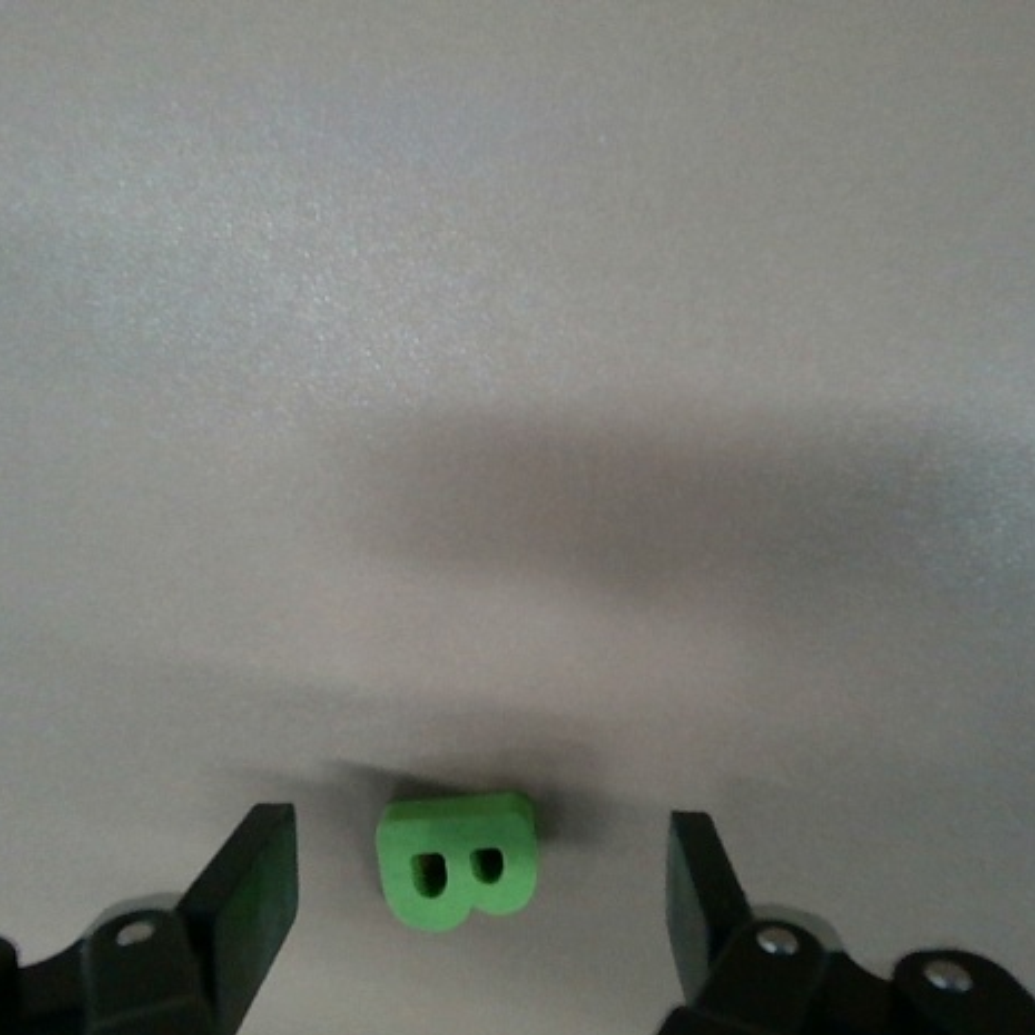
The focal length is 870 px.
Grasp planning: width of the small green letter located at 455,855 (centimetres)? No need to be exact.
3 centimetres or so.
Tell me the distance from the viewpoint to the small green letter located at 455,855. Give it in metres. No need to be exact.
It's roughly 0.17 metres from the lens.
